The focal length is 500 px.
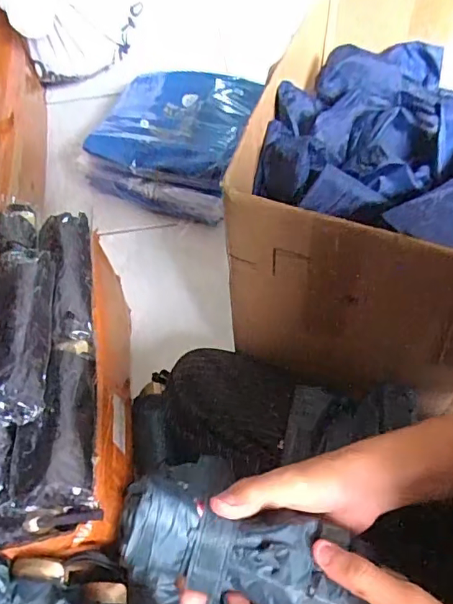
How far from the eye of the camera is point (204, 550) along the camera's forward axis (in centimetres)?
25.0

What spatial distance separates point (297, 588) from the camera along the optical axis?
0.813 ft

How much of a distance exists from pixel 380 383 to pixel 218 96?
61.3 centimetres

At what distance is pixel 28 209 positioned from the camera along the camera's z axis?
0.615m

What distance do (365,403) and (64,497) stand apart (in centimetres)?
31.1

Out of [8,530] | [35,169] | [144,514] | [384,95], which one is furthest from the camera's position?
[35,169]

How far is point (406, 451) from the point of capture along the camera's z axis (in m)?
0.322

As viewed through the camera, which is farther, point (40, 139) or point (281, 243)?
point (40, 139)

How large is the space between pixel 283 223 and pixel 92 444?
26.3cm

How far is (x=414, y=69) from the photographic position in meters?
0.633

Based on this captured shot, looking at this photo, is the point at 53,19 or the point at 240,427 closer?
the point at 240,427

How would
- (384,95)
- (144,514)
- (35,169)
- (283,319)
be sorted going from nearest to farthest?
(144,514)
(283,319)
(384,95)
(35,169)

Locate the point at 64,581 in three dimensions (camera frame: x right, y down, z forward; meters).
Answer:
(-0.136, 0.234, 0.384)

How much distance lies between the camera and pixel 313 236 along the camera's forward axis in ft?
1.402

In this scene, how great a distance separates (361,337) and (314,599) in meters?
0.288

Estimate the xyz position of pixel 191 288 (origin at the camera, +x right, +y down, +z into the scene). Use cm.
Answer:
(-5.3, -1.7, 77.1)

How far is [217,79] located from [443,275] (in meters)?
0.658

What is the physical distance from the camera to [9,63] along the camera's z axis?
0.859 meters

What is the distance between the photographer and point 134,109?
0.905 m

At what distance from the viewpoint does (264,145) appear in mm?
523

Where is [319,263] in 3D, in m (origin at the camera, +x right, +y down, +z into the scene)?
(0.082, -0.031, 0.448)

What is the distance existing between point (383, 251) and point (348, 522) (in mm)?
213
